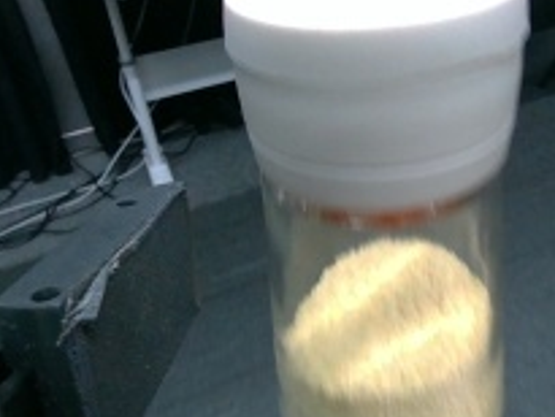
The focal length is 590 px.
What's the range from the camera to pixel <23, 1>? In this image, the depth of pixel <23, 1> is roughly 228.8 cm.
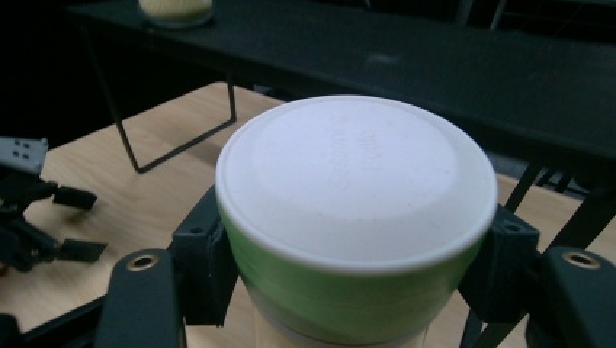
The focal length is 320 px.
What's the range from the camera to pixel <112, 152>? In this image, the depth of pixel <112, 152> is roughly 44.9 cm.
